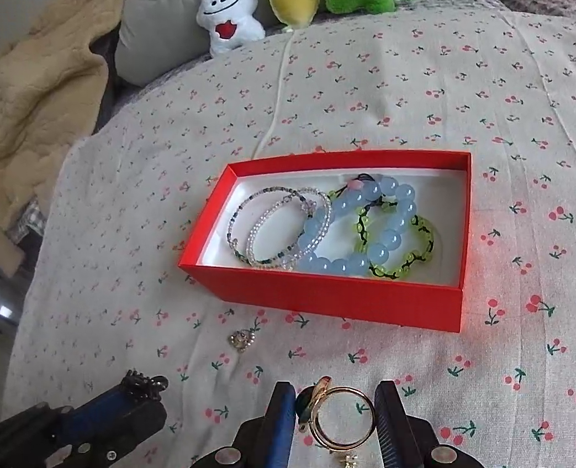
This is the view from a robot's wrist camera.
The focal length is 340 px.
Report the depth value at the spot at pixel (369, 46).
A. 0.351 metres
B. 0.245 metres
A. 0.351 metres
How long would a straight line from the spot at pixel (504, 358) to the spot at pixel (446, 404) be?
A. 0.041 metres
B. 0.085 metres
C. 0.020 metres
A. 0.041 metres
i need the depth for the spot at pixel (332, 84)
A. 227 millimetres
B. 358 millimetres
B. 358 millimetres
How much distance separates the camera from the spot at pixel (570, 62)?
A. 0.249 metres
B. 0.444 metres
A. 0.249 metres
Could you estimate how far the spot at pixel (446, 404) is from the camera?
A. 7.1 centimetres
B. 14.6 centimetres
B. 14.6 centimetres
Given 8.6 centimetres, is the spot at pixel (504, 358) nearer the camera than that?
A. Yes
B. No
B. No
